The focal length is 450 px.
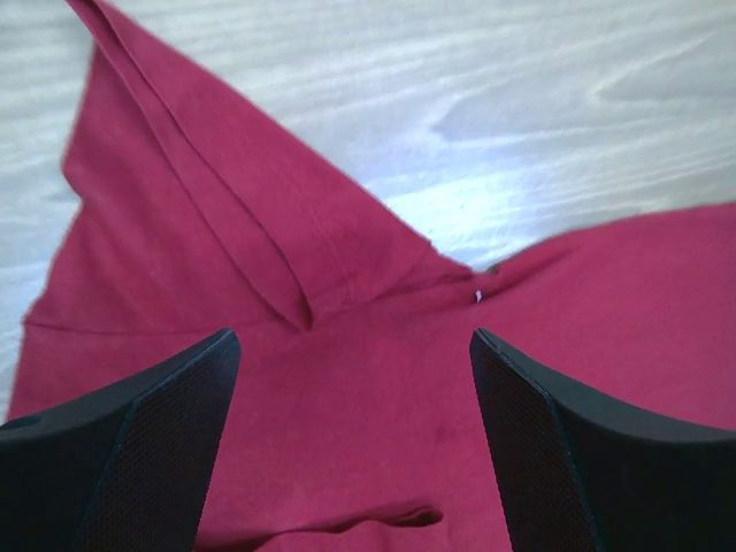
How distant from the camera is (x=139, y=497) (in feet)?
0.286

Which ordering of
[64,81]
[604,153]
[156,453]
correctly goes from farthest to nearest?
[604,153]
[64,81]
[156,453]

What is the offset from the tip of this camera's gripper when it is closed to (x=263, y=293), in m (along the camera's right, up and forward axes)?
(-0.046, 0.013, 0.073)

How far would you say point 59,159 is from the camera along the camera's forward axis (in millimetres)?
204

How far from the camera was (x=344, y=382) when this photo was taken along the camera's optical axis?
23.2 centimetres

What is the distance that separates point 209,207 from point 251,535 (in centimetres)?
16.4

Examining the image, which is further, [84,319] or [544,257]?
[544,257]

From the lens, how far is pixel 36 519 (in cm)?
6.2

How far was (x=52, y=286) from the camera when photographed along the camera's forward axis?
0.203 meters

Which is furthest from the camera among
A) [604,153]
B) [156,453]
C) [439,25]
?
[604,153]

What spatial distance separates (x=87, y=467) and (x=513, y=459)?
0.088 meters

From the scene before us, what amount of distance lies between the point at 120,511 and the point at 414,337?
17.4cm

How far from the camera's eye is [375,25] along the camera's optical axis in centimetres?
23.4

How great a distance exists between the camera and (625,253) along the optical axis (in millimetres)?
269

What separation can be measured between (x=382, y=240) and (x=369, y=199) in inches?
0.88

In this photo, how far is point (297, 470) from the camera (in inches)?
8.94

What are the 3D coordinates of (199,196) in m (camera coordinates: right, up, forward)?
(-0.083, 0.041, 0.216)

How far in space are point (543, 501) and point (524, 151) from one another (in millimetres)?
210

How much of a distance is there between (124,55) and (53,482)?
0.655ft

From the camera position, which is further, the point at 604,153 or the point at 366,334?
the point at 604,153

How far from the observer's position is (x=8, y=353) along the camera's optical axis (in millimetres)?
201

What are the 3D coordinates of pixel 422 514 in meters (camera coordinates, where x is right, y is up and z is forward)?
(0.028, -0.126, 0.242)

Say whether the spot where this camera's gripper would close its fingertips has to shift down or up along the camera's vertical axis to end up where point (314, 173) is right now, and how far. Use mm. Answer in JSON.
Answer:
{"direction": "up", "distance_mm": 73}

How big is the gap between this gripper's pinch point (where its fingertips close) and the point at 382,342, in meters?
0.089

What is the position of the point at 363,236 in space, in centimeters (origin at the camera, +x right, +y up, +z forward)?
(-0.4, 2.3, 23.3)

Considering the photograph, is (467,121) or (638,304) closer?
(467,121)

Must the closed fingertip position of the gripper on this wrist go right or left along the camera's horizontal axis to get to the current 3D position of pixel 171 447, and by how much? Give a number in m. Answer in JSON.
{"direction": "left", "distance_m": 0.039}
